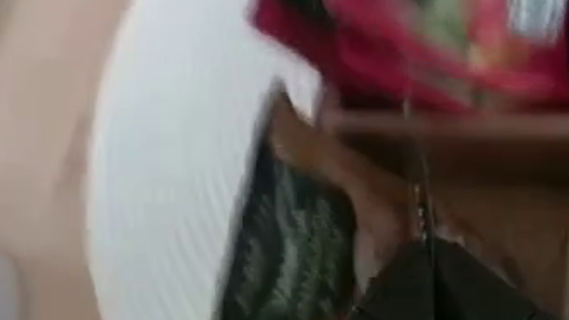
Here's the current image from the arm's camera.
**The spot at (x=7, y=71): more than 60 cm from the lens or not? (Y/N)**
N

**farther from camera: the spot at (x=412, y=26) or the spot at (x=72, y=245)?**
the spot at (x=72, y=245)

**I want the one farther from the camera, the spot at (x=556, y=69) or the spot at (x=89, y=310).**
the spot at (x=89, y=310)

**Looking from the camera, how much further away is the spot at (x=0, y=204) than the spot at (x=366, y=259)?**
15.9 cm

**Based on this photo, what's the distance between the spot at (x=366, y=259) and the spot at (x=7, y=71)?**
27.6 cm

